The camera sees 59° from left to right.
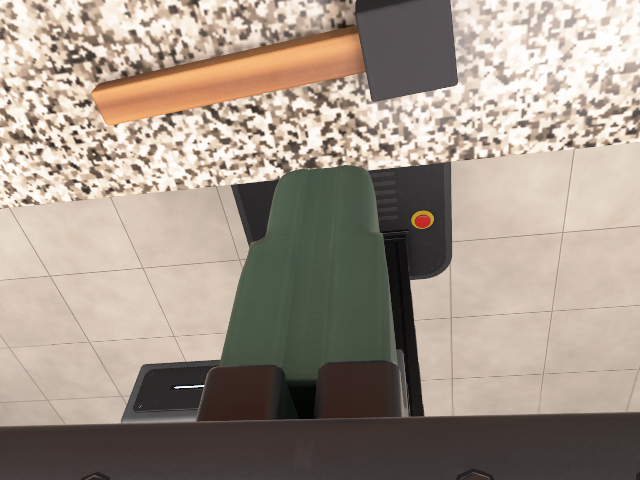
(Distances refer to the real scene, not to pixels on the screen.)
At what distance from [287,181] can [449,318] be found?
169.7 cm

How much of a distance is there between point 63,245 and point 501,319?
133.0cm

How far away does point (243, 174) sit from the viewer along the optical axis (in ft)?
1.303

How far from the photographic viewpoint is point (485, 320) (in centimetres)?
174.0

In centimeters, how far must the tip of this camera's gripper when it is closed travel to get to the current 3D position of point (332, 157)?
25.9

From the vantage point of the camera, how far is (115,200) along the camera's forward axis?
5.028 feet

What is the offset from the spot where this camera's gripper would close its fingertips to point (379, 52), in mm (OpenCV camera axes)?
(29, -102, 179)

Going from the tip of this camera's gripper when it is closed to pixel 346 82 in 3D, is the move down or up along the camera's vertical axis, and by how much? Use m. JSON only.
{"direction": "up", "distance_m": 0.097}

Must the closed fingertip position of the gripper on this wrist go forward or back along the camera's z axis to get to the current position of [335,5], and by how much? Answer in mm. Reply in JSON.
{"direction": "forward", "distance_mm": 192}

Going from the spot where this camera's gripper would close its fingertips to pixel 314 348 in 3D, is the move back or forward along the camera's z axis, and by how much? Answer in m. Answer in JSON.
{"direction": "back", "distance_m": 0.047}

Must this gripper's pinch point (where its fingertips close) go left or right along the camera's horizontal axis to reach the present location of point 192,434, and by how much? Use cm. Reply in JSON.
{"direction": "left", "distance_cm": 1.9}

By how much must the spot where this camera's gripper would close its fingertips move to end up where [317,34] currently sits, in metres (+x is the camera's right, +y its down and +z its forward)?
(-0.005, -0.119, 0.200)

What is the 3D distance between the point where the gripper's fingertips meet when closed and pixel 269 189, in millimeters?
1061

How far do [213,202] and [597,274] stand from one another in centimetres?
109.8

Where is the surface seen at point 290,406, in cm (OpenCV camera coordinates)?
(-0.4, 2.5, 8.3)

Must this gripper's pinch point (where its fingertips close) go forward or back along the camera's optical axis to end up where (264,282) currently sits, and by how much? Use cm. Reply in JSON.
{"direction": "back", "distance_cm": 3.7}

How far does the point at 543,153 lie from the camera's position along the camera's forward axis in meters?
1.374

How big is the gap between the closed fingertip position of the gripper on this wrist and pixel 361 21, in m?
0.206

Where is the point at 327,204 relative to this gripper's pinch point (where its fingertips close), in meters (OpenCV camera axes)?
(-0.002, -0.005, -0.022)

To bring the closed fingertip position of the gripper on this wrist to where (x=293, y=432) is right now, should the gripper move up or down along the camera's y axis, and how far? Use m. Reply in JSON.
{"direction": "down", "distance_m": 0.024}
